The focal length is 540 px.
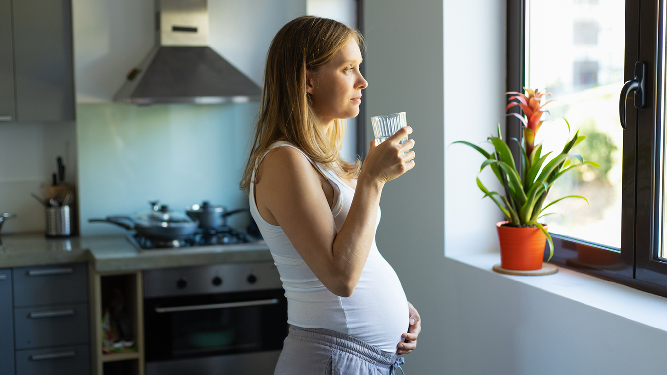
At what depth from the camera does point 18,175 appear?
3039mm

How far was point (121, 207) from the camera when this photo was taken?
2.88 metres

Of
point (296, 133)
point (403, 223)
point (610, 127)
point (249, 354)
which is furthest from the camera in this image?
point (249, 354)

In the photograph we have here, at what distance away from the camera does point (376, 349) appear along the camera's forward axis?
1143mm

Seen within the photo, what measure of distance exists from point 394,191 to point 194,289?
3.23ft

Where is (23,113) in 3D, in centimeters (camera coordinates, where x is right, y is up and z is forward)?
(-155, 37, 272)

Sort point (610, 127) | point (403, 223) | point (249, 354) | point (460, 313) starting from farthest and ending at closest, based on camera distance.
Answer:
point (249, 354), point (403, 223), point (460, 313), point (610, 127)

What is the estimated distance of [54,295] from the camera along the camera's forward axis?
7.90 ft

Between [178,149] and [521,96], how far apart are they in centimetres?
203

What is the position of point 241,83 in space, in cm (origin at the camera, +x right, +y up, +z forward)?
(-43, 49, 258)

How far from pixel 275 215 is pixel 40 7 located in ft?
7.79

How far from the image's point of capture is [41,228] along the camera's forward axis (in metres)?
3.05

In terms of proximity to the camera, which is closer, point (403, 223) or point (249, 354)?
point (403, 223)

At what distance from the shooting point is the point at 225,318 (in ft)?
7.97

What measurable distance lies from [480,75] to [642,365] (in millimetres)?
1020

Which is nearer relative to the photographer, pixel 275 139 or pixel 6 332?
pixel 275 139

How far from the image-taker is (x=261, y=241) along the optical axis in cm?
255

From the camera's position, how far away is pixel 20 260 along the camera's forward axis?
2346 millimetres

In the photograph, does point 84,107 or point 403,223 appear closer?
point 403,223

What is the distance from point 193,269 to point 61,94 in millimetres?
1206

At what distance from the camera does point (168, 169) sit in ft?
9.71

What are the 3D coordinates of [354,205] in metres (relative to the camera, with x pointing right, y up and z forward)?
(0.04, -0.03, 1.00)

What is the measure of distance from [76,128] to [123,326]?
41.0 inches
